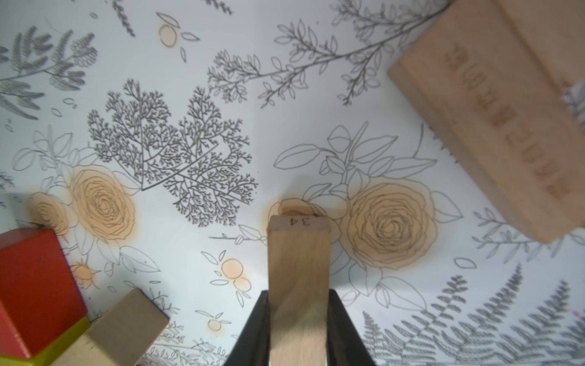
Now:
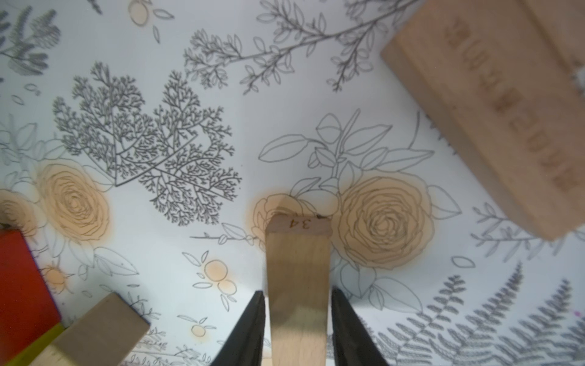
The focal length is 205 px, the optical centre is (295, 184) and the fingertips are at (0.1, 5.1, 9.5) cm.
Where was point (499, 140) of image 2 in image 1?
[496, 151]
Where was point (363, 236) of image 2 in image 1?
[371, 238]
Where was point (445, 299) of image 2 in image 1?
[448, 298]
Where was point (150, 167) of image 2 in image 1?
[174, 173]
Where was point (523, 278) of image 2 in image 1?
[522, 279]
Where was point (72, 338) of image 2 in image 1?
[102, 329]
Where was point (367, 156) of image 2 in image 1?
[374, 164]
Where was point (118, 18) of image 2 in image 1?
[149, 40]
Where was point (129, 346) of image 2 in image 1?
[152, 339]
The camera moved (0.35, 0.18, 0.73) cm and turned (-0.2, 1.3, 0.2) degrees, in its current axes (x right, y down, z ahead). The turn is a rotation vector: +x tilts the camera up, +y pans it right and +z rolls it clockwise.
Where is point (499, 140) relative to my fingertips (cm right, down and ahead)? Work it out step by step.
Same point in image 1: (496, 151)
Lens distortion: small
With the camera's turn undone = (496, 151) rotated by (0.2, -1.3, -0.2) degrees = (487, 150)
Shift in x = 487 - 499 = -12 px
Pixels from centre = 487 - 295 = 192 px
Depth = (focal length × move right - pixels from centre × move ahead) / shift = (205 × 0.35 - 192 × 0.73) / (-12) = (71.75 - 140.16) / (-12) = -68.41 / (-12) = 5.7 cm
Right of the camera = (x - centre x) × depth / focal length = (499 - 295) × 5.7 / 205 = 5.7 cm
Down from the camera = (y - centre y) × depth / focal length = (140 - 184) × 5.7 / 205 = -1.2 cm
From the fingertips = (right, down, depth) - fingertips = (5.7, -1.2, 5.7) - (0.1, 5.1, 9.5) = (5.6, -6.3, -3.8) cm
Between the fingers? no
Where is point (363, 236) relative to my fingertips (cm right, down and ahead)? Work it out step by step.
Same point in image 1: (371, 238)
Lens distortion: small
With the camera's turn undone = (371, 238) rotated by (0.2, -1.3, -0.2) degrees = (366, 237)
Shift in x = 366 - 363 = 3 px, too small to triangulate
Depth by eye ≈ 8.7 cm
Right of the camera = (x - centre x) × depth / focal length = (363 - 295) × 8.7 / 205 = 2.9 cm
Down from the camera = (y - centre y) × depth / focal length = (236 - 184) × 8.7 / 205 = 2.2 cm
From the fingertips = (right, down, depth) - fingertips = (2.9, 2.2, 8.7) - (0.1, 5.1, 9.5) = (2.8, -2.9, -0.8) cm
Between the fingers? no
